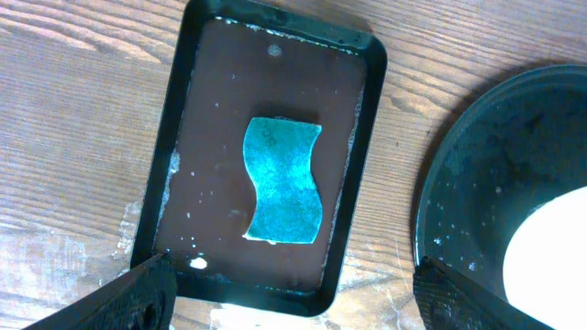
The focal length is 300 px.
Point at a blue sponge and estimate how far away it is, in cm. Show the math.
Pixel: (282, 180)
Edge pixels: (281, 118), (283, 243)
Span in pixels = sqrt((283 - 281)^2 + (243 - 118)^2) = 125 px
Real span ≈ 12.6 cm
Depth = focal length * real span / span in pixels = 300 * 12.6 / 125 = 30.2 cm
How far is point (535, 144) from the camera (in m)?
0.335
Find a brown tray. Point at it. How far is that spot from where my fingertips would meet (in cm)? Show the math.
Where the fingertips would meet: pixel (292, 270), depth ≈ 9.5 cm
Brown tray: pixel (220, 101), depth ≈ 29.8 cm
Forward = object depth - fingertip depth = 29.8 - 9.5 = 20.3 cm
Right of the fingertips ≈ -7.4 cm
Down from the fingertips ≈ -9.8 cm
Straight-line distance = sqrt(forward^2 + right^2 + down^2) = sqrt(20.3^2 + (-7.4)^2 + (-9.8)^2) = 23.7 cm
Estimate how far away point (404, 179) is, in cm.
32.7
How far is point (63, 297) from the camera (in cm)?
28.9
